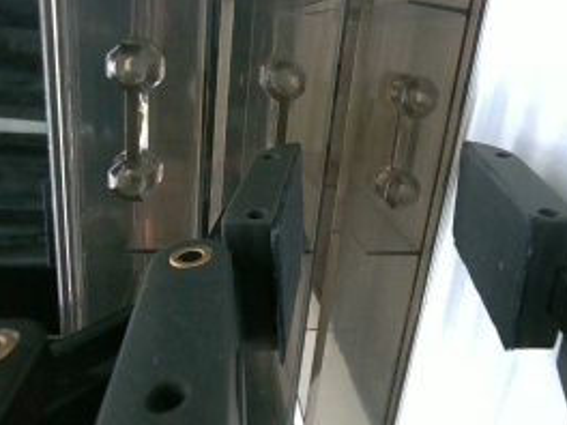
Operator: How much farther away does point (41, 168) sit than the box seen at (215, 74)? No need to be exact.
Robot: Approximately 66 inches.
Operator: Please estimate how far point (510, 9) lies from point (351, 101). No need to be exact.
Robot: Approximately 2 inches.
Operator: What distance separates point (510, 9) from the camera? No need to be exact.
Robot: Approximately 4 inches.
